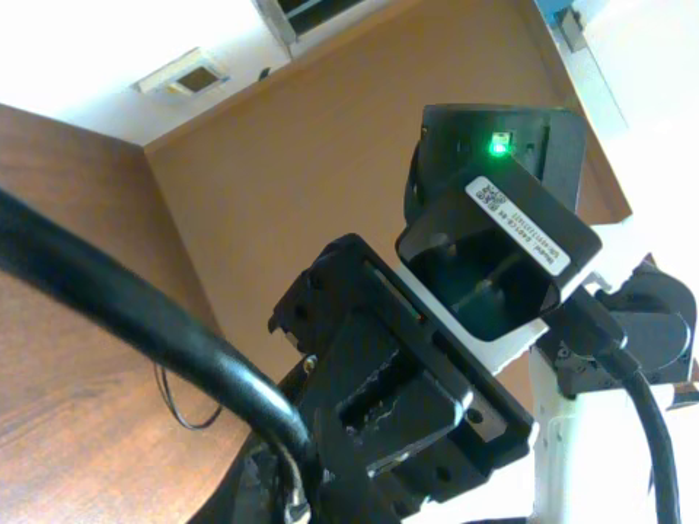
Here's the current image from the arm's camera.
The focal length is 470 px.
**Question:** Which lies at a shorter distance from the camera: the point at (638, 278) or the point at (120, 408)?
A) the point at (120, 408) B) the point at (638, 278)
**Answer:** B) the point at (638, 278)

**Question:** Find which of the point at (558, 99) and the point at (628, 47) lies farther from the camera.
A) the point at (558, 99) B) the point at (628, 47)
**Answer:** B) the point at (628, 47)

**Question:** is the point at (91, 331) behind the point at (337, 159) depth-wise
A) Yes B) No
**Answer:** B) No

